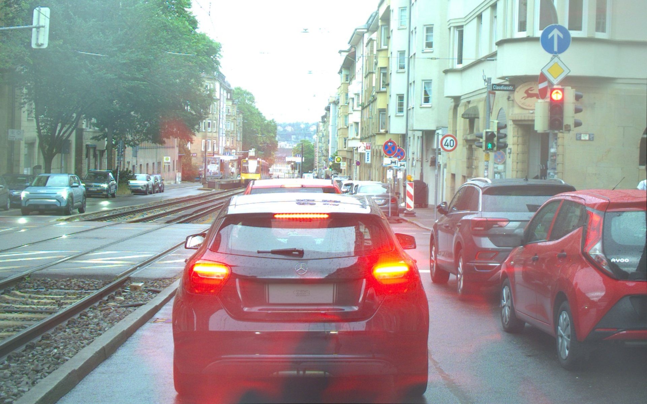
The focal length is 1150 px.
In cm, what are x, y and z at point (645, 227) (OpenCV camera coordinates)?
(255, 23, 911)

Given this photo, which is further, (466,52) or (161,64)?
(161,64)

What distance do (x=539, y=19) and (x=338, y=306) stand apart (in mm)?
28083

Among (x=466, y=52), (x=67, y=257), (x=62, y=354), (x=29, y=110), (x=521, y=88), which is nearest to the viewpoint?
(x=62, y=354)

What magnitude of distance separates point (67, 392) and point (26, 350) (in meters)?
2.58

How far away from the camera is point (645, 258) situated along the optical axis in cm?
905

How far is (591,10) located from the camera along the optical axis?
3889 cm

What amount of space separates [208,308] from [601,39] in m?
27.9

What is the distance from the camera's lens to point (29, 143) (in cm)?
6730

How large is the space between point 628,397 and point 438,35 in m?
49.6

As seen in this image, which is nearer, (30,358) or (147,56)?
(30,358)

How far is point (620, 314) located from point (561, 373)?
2.33 feet

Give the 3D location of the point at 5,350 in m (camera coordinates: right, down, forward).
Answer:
(-2.68, 1.29, 9.80)

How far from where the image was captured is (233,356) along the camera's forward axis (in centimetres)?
757

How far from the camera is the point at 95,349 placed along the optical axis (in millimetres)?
10025

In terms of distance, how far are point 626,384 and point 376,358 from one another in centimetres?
249

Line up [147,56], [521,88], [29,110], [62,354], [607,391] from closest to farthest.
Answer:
1. [607,391]
2. [62,354]
3. [521,88]
4. [147,56]
5. [29,110]

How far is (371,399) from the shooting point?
767cm

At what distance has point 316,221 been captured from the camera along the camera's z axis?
778 centimetres

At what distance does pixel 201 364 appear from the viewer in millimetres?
7517

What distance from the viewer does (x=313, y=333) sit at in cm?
753

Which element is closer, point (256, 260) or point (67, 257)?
point (256, 260)

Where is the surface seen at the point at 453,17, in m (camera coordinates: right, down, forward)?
(6.45, -8.78, 56.50)
